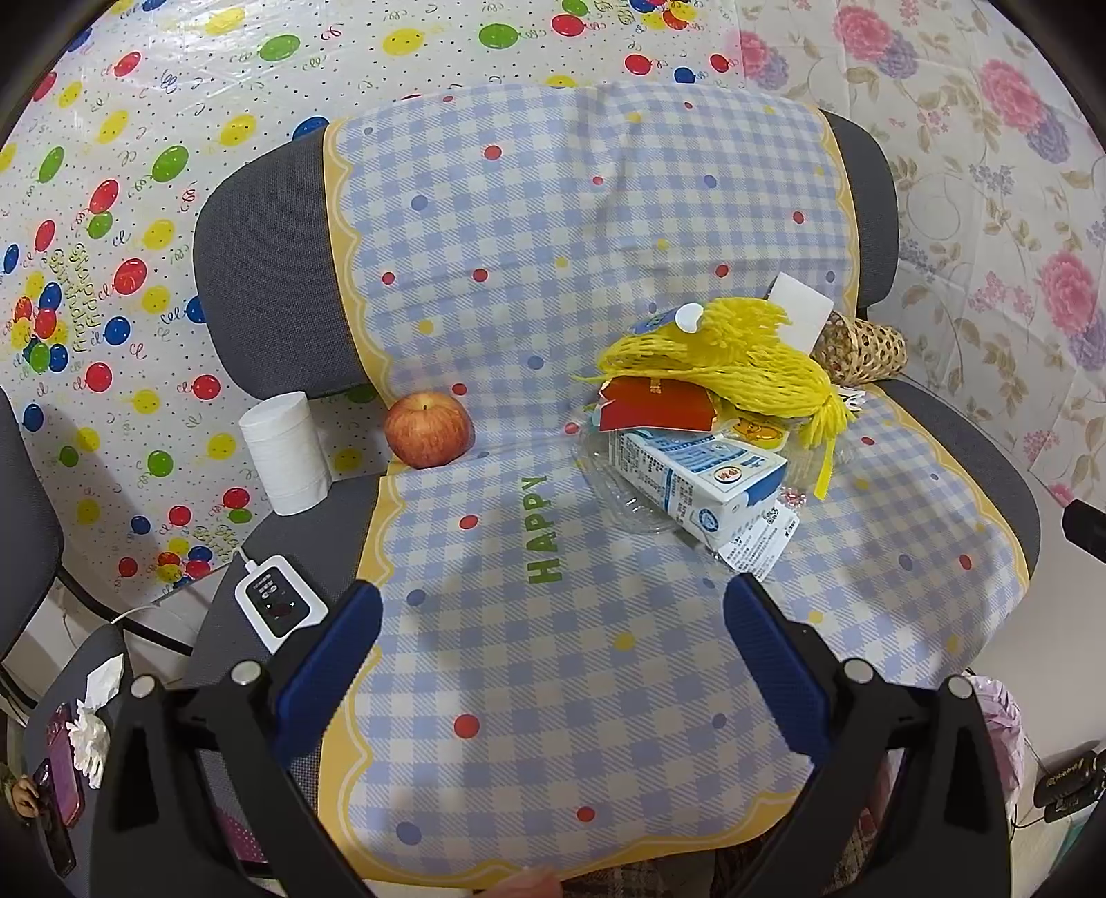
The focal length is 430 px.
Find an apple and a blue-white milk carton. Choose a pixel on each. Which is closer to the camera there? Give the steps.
Apple: pixel (429, 430), depth ≈ 37.6 cm
Blue-white milk carton: pixel (699, 484), depth ≈ 22.3 cm
Comparison: 22.3 < 37.6
Closer: blue-white milk carton
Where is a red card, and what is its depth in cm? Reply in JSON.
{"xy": [657, 408], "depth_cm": 27.7}
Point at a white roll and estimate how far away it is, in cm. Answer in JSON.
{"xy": [285, 453], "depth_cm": 34.1}
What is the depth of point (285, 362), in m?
0.36
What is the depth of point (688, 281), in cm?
38.9
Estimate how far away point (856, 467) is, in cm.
32.0
